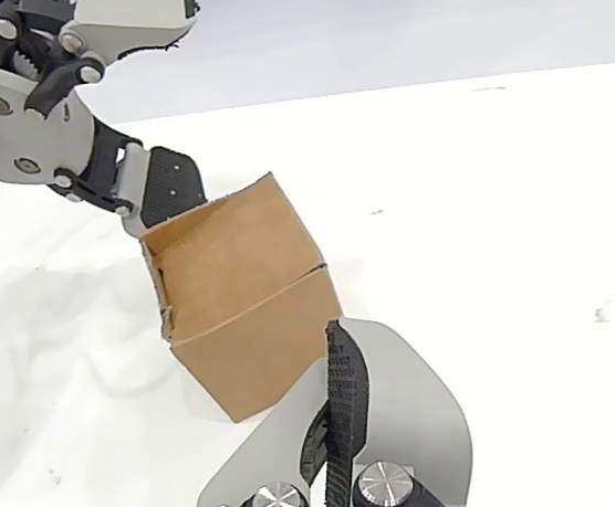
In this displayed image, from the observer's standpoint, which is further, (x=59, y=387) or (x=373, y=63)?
(x=373, y=63)

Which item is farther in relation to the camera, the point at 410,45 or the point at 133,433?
the point at 410,45

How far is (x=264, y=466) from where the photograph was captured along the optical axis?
91mm

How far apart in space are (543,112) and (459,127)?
62 millimetres

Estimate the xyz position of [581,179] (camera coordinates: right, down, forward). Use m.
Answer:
(0.170, -0.047, 0.337)

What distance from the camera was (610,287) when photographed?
277 millimetres

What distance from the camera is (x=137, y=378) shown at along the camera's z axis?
0.335 m

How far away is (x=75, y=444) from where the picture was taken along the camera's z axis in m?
0.314

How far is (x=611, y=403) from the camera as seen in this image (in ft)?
0.764

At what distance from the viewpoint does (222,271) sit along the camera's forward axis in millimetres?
271

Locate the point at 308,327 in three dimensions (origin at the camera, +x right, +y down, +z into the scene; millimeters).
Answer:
(-5, 39, 267)

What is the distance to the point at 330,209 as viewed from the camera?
1.277 feet

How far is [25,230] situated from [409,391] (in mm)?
482

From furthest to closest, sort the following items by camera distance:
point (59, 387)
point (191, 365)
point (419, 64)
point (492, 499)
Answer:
point (419, 64) > point (59, 387) > point (191, 365) > point (492, 499)

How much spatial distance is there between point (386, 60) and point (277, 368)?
66.91 inches

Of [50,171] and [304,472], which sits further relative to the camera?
[50,171]

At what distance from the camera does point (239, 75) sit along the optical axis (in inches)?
79.85

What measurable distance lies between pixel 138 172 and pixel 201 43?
2154 mm

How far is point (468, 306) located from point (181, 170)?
0.186 m

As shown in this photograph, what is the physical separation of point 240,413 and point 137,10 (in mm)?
192

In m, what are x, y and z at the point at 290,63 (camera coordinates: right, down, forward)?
(-0.083, -0.639, 1.981)

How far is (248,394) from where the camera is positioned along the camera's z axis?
0.910 ft

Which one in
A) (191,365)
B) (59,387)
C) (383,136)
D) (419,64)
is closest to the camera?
(191,365)
